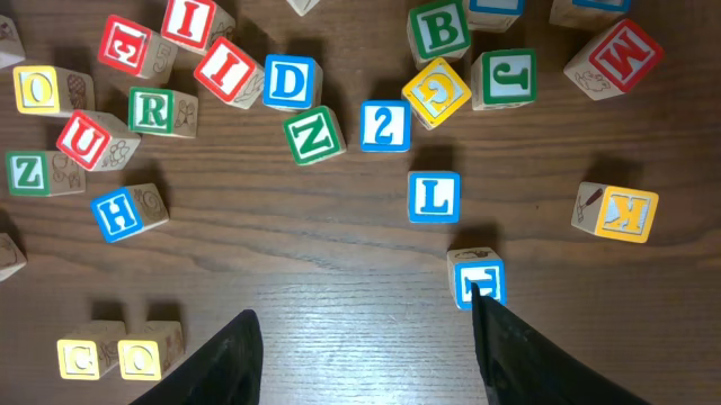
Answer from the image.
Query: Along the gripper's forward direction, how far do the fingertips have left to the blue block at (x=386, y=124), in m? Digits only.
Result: 0.145
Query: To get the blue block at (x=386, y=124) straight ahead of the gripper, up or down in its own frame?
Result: up
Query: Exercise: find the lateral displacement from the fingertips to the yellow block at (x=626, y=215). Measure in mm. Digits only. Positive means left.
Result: -157
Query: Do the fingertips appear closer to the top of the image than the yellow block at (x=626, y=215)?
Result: no
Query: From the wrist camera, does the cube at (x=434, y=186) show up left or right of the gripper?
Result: right
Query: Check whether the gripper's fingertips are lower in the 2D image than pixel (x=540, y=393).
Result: no
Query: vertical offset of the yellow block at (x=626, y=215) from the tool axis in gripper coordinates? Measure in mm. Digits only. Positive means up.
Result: -24
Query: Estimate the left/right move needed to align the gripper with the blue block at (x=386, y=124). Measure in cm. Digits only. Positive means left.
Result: -1.7
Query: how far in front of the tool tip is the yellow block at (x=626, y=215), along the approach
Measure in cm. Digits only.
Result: 11.8
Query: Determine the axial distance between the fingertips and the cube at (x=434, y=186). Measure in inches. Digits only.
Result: 5.2
